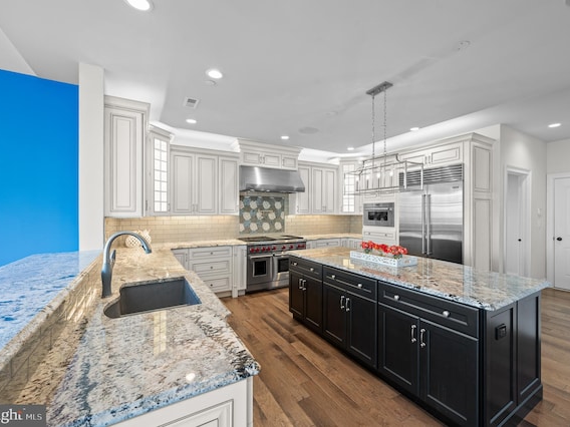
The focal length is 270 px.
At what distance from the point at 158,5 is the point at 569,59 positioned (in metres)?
3.32

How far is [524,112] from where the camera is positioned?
3.50 metres

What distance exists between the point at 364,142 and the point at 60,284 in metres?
4.84

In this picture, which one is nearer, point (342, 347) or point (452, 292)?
point (452, 292)

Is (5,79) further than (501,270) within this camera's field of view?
No

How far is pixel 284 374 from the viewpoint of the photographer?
2.39 metres

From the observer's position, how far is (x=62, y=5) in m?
1.81

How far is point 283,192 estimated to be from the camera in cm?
566

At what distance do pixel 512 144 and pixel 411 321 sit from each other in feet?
13.6

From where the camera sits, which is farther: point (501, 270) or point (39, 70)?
point (501, 270)

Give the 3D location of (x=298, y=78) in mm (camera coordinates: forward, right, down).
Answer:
(2690, 145, -1362)

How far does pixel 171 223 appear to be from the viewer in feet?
15.4

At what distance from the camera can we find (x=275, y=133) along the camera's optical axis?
179 inches

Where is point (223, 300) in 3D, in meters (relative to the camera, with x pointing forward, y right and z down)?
(4.48, -1.01, 1.44)

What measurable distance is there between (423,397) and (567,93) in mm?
3680

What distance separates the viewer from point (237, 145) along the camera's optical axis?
4934mm

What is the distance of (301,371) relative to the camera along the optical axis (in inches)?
95.6

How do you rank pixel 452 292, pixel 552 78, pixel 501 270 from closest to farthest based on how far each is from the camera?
1. pixel 452 292
2. pixel 552 78
3. pixel 501 270

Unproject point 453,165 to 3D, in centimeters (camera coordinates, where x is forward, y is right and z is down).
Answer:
(392, 255, -72)

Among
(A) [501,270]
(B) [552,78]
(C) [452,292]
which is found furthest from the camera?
(A) [501,270]

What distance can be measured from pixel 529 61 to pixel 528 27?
58cm

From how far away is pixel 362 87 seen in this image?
281cm

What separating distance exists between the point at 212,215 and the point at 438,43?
3.92 meters
